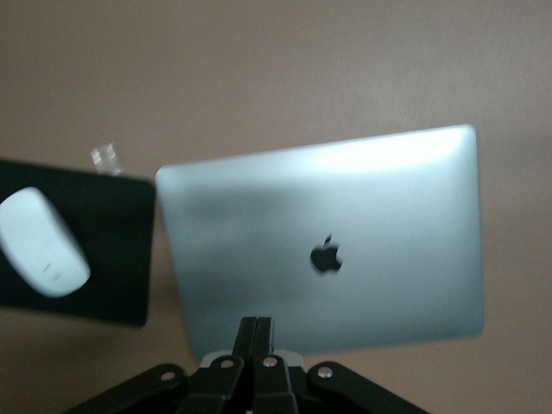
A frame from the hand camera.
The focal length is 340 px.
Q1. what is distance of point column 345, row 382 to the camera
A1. 10.3 centimeters

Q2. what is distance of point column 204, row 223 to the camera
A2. 33.0 centimeters

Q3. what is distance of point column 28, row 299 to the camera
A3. 35.6 centimeters

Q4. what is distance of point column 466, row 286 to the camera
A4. 33.2 centimeters

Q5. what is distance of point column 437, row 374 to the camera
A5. 35.4 centimeters

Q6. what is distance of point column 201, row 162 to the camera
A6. 32.1 centimeters

